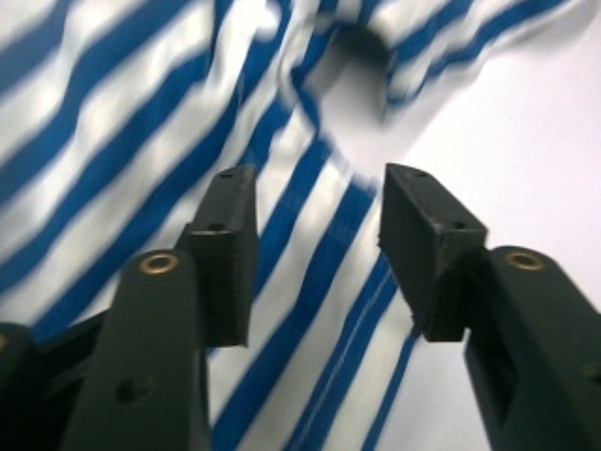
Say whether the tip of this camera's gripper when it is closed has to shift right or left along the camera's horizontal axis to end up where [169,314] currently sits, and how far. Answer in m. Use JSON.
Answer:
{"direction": "left", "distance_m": 0.024}

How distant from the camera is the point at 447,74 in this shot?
5.98 inches

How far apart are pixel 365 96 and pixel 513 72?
0.061 m

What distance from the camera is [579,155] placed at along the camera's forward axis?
146mm

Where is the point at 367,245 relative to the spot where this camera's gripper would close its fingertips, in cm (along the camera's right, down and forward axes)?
(1.6, 1.1, 1.9)

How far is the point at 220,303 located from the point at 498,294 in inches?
1.97

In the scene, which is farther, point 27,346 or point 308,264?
point 308,264

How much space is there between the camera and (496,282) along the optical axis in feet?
0.228

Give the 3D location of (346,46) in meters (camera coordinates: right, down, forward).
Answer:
(0.017, -0.067, 0.152)

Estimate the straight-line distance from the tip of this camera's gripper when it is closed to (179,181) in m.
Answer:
0.046

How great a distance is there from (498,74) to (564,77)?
2.7 centimetres

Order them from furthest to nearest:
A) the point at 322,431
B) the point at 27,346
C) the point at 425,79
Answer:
the point at 425,79
the point at 322,431
the point at 27,346

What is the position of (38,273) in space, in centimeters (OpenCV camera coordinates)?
(-7.4, 1.4, 11.4)

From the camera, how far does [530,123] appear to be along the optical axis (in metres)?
0.149

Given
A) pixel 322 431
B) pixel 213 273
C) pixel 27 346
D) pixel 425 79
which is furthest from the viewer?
pixel 425 79

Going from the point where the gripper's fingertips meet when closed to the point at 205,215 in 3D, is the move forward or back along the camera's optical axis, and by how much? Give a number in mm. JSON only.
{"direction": "back", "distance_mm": 26}

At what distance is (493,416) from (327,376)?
53 millimetres

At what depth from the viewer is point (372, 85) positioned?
5.79 inches

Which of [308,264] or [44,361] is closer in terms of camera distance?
[44,361]

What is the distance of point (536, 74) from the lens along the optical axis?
0.156 m

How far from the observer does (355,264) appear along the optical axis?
125mm

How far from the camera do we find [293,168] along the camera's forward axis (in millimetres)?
128

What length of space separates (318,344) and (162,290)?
2.46 inches

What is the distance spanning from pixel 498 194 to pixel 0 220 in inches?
6.11

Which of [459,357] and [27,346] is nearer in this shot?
[27,346]

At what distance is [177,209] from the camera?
0.124 meters

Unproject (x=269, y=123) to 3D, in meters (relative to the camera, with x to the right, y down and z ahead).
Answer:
(-0.010, -0.033, 0.132)
